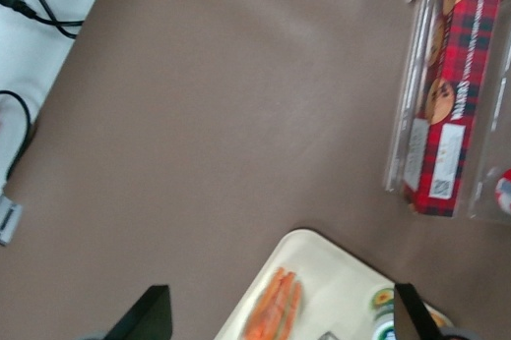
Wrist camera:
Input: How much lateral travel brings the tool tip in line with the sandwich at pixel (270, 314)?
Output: 1.5in left
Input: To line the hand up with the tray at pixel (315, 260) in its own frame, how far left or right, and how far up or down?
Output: 0.6in right, 5.2in down
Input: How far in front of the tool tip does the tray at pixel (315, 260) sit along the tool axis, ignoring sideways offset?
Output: 13.5in
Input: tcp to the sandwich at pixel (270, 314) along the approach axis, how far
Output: 10.8in
